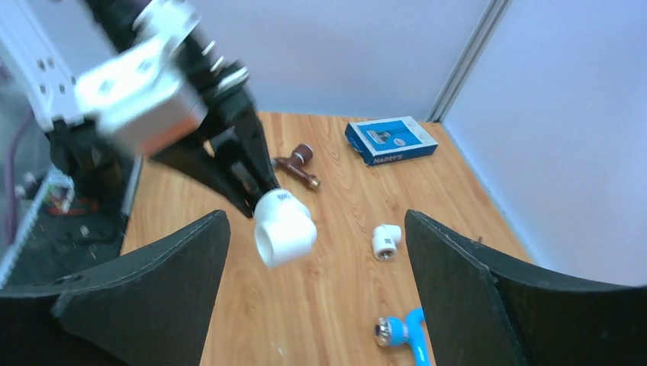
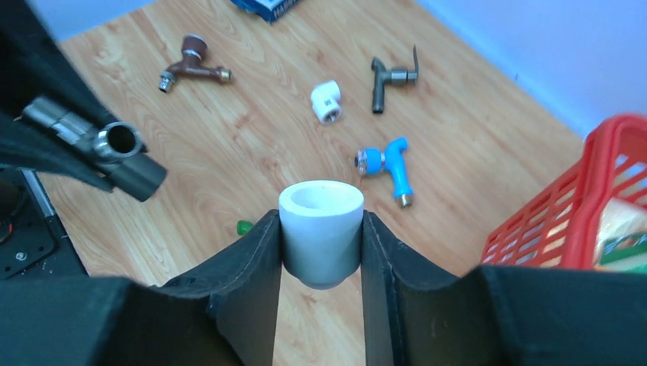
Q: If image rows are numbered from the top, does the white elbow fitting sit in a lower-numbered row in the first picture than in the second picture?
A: no
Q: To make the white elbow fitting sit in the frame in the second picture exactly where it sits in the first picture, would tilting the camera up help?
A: yes
